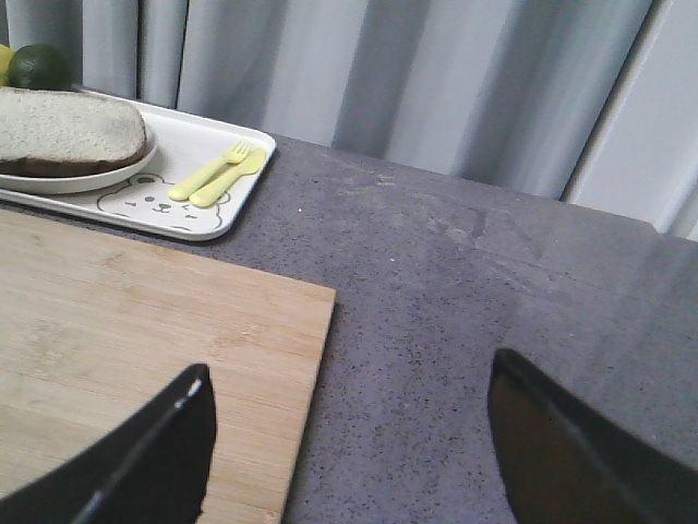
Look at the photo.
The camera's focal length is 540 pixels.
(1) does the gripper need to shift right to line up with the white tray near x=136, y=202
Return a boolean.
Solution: false
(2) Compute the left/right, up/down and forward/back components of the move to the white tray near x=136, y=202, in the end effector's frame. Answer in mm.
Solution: left by 204 mm / down by 67 mm / forward by 395 mm
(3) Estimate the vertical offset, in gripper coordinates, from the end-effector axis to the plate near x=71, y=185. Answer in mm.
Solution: down by 44 mm
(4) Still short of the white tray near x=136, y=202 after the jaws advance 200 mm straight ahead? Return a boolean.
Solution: true
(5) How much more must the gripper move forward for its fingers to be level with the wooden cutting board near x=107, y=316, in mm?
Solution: around 226 mm
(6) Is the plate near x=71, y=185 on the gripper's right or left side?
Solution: left
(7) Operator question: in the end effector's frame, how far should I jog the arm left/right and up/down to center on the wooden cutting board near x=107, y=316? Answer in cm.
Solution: left by 16.5 cm / down by 9.9 cm
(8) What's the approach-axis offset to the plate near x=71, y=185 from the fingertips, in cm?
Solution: around 37.0 cm
